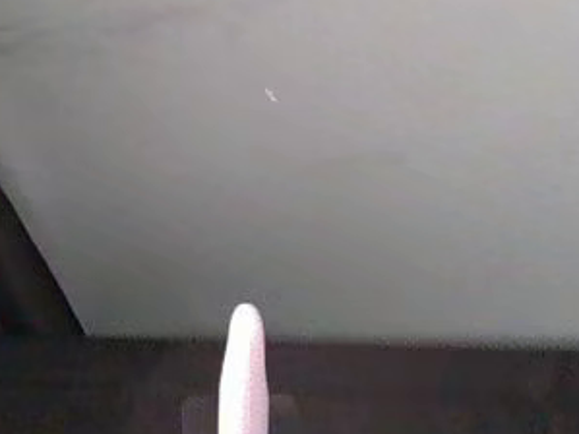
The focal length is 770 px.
What distance is the spot at pixel column 84, row 80 from the camera at? I need it in inches. Format: JSON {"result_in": 32.5}
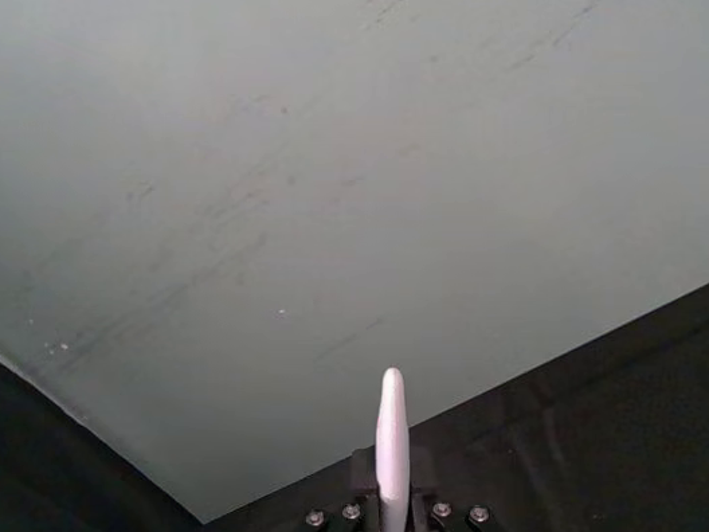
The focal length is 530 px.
What distance is the spot at pixel column 619, row 380 from the camera at? I need it in inches. Format: JSON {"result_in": 13.5}
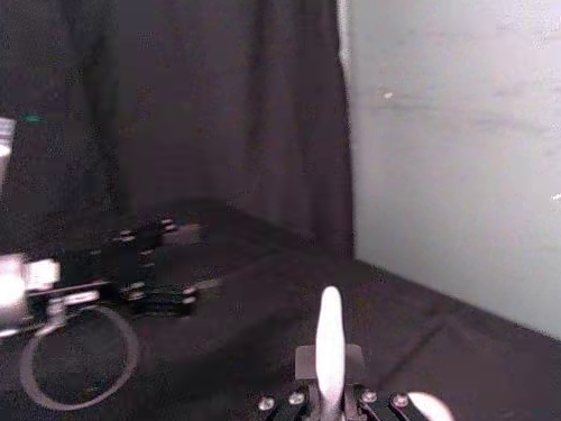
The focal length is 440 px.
What distance is the spot at pixel column 77, row 176 from the camera at? I need it in inches. Format: JSON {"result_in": 31.3}
